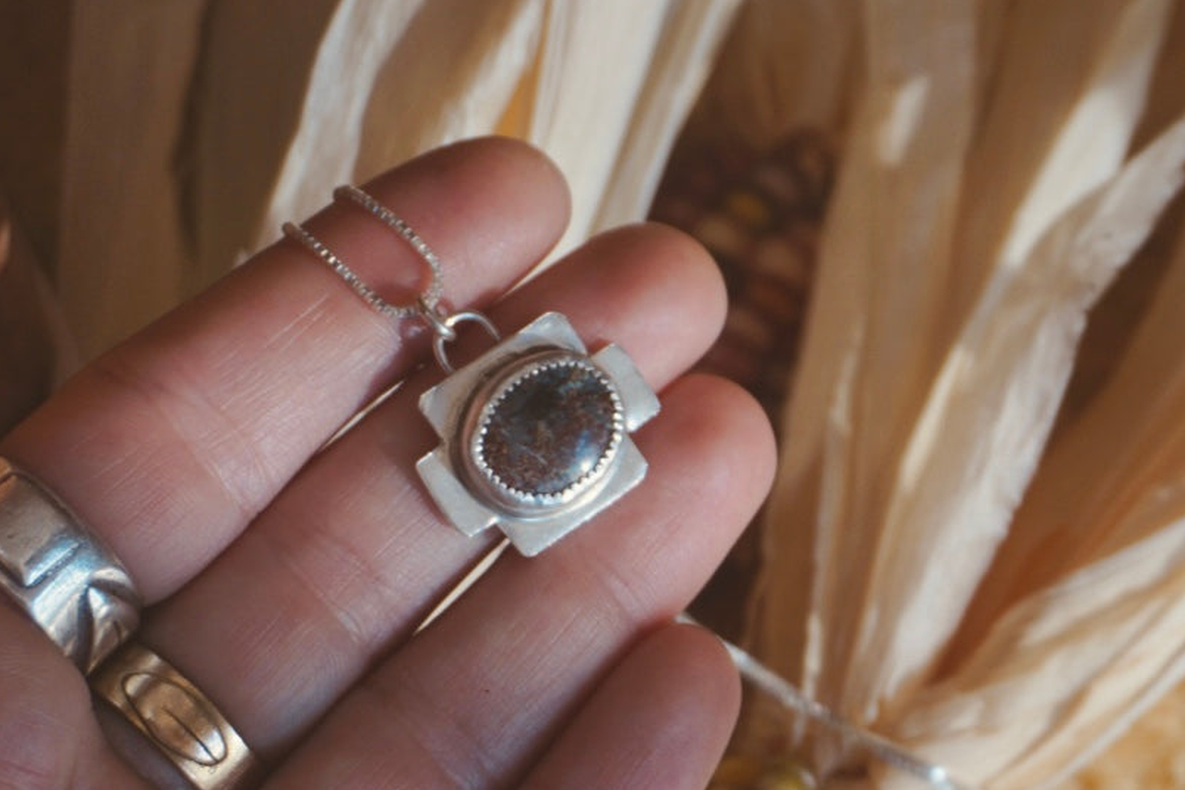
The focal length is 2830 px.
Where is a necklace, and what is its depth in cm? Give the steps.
Pixel: (513, 410)
Edges: (336, 190), (603, 504)
Apparent size = √((603 − 336)² + (504 − 190)²) = 412 px
True size ≈ 4.2 cm
Depth = focal length × true size ÷ apparent size = 2830 × 4.2 ÷ 412 = 28.8 cm
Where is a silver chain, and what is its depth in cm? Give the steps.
Pixel: (375, 298)
Edges: (283, 224), (494, 342)
Apparent size = √((494 − 283)² + (342 − 224)²) = 242 px
True size ≈ 2.5 cm
Depth = focal length × true size ÷ apparent size = 2830 × 2.5 ÷ 242 = 29.2 cm
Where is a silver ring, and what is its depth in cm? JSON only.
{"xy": [34, 554], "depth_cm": 27.2}
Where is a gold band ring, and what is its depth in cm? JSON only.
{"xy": [179, 727], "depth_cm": 27.9}
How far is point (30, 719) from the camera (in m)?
0.27
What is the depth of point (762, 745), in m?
0.33
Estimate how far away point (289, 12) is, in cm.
33.9
